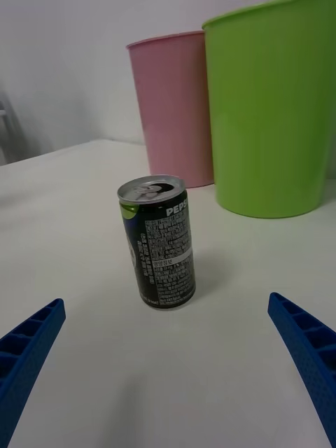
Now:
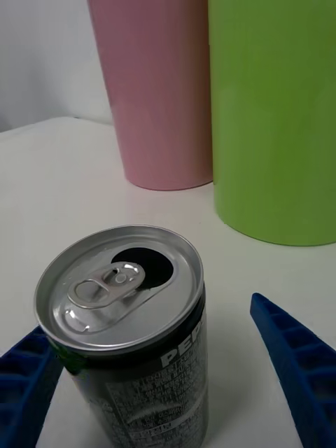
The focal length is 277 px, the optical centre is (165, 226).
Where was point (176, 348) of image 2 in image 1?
[172, 208]
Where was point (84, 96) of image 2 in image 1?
[119, 123]
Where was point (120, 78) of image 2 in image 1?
[150, 108]
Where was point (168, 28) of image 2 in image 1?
[183, 76]
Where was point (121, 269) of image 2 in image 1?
[151, 188]
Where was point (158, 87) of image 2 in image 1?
[176, 114]
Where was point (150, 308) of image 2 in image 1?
[162, 196]
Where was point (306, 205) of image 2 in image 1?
[272, 188]
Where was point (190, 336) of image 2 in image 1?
[178, 206]
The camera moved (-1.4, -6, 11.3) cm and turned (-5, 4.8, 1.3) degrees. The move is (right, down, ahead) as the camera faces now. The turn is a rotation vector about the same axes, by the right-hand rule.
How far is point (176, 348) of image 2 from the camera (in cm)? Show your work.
Same point in image 1: (172, 208)
Lens distortion: small
Corrected for the turn = (172, 208) rotated by (5, -4.8, -1.3) degrees = (148, 184)
Shift in y = 184 − 348 = -164 px
Pixels from centre = 184 − 226 = -42 px
Depth = (focal length × move down − pixels from centre × move ahead) ÷ shift = (277 × (-6) − (-42) × 11.3) ÷ (-164) = (-1662 − (-474.6)) ÷ (-164) = -1187.4 ÷ (-164) = 7.2 cm
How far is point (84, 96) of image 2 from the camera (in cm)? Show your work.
Same point in image 1: (119, 123)
Lens distortion: small
Corrected for the turn = (119, 123) rotated by (5, -4.8, -1.3) degrees = (90, 94)
Shift in x = 90 − 84 = 6 px, too small to triangulate
Estimated depth ≈ 68.4 cm
